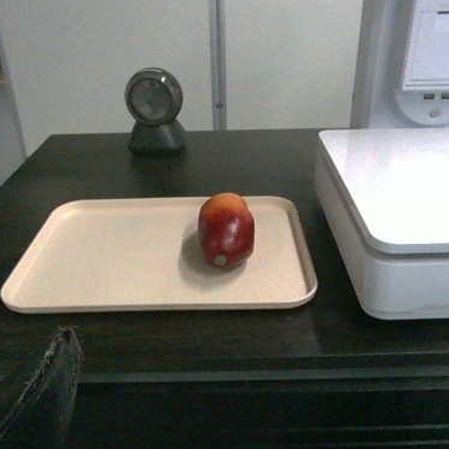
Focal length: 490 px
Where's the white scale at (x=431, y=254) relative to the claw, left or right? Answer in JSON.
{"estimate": "right"}
